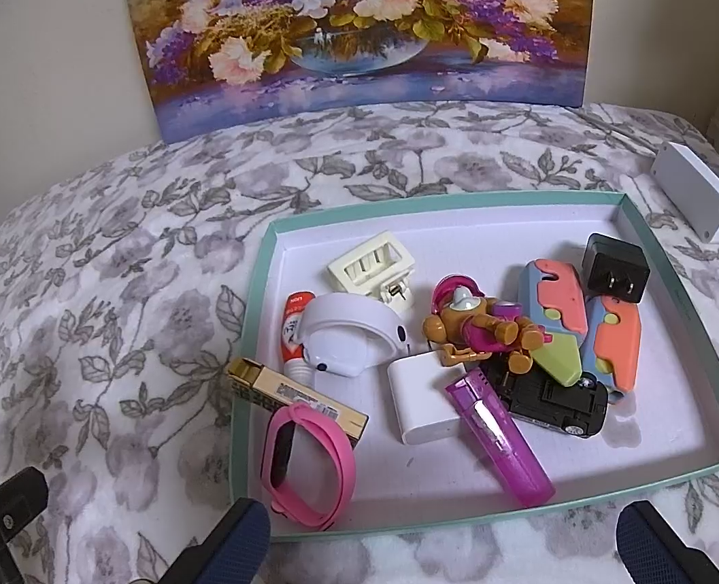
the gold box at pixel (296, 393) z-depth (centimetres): 21.7
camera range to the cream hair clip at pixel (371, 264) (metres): 0.279
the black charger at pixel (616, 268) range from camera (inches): 8.9
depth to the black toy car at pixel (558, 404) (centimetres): 19.3
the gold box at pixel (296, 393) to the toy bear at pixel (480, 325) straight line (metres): 0.103
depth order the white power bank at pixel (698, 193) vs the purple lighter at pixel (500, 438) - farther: white power bank
